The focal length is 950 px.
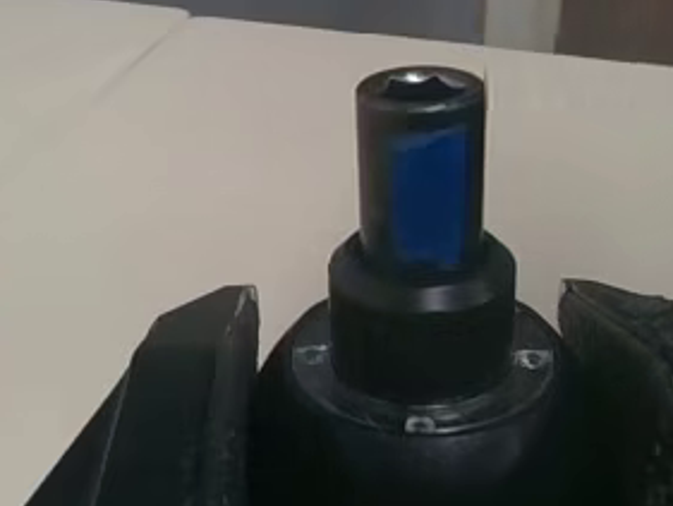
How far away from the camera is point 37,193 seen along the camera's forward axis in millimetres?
417

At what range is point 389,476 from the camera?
3.04 inches

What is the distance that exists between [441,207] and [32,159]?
0.40m

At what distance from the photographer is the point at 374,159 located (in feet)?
0.25

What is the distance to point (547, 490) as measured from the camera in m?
0.08

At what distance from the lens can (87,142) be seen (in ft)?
1.50

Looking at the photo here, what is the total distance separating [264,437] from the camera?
0.09m

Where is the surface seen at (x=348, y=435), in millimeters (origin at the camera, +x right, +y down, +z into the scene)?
(1, 15, 79)

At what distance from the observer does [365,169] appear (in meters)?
0.08

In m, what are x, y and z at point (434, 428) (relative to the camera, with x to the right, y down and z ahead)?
(0.008, 0.014, 0.078)

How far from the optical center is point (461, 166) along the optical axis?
0.08m

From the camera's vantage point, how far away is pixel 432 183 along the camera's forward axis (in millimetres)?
75

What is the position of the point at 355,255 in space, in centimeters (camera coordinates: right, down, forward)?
(0.2, 0.0, 8.2)
